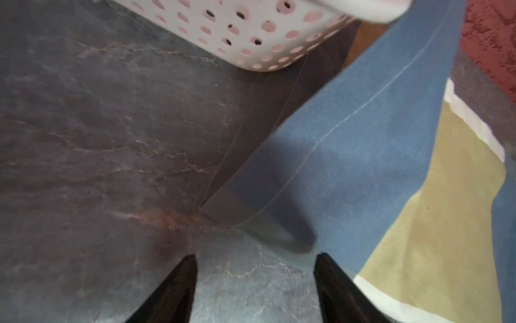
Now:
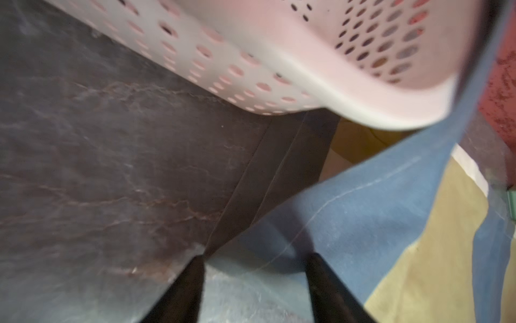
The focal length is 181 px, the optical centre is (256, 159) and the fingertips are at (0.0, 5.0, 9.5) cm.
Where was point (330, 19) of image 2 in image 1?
out of view
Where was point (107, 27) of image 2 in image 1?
out of view
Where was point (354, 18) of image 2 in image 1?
out of view
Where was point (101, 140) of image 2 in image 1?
[103, 93]
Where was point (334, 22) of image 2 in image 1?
out of view
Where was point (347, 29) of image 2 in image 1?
out of view
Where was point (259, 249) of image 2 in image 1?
[248, 196]
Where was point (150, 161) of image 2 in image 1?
[148, 114]
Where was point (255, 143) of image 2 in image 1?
[249, 102]
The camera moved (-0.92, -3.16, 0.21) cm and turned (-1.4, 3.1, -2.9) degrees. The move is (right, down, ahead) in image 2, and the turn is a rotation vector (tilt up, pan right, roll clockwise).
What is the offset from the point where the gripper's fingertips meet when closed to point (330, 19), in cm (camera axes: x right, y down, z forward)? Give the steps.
Match in image 1: out of view, so can't triangulate
Estimated depth ≈ 14.9 cm
Right of the camera ≈ 6.1 cm
Down from the camera ≈ -10.8 cm
From the fingertips = (right, down, depth) − fingertips = (6.1, -10.8, 14.9) − (0.0, 5.0, 9.5) = (6.1, -15.8, 5.4) cm
Is that point where the fingertips would close? no
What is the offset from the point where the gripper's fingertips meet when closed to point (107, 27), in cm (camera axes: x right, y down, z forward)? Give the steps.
Match in image 1: out of view, so can't triangulate
Estimated depth ≈ 7.6 cm
Right of the camera ≈ -6.3 cm
Down from the camera ≈ -5.2 cm
From the fingertips = (right, down, depth) − fingertips = (-6.3, -5.2, 7.6) − (0.0, 5.0, 9.5) = (-6.3, -10.2, -1.9) cm
Is that point where the fingertips would close? no
